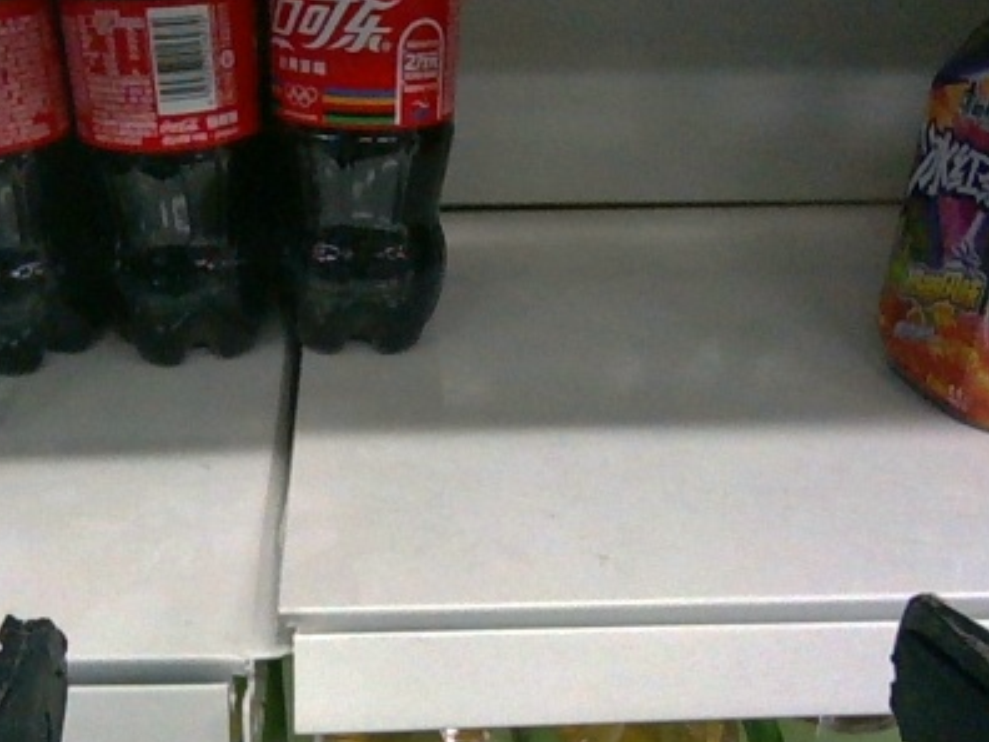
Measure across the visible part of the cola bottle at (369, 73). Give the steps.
Physical size ≈ 7.1 cm
Edge pixels: (273, 73), (453, 73)
Size in pixels = 453 − 273 = 180 px
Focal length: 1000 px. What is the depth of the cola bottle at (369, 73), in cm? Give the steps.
Depth = focal length × physical size / size in pixels = 1000 × 7.1 / 180 = 39.4 cm
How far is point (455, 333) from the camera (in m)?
0.462
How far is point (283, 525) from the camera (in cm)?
35.4
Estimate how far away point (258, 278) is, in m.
0.444
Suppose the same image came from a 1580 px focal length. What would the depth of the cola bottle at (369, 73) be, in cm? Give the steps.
Depth = focal length × physical size / size in pixels = 1580 × 7.1 / 180 = 62.3 cm
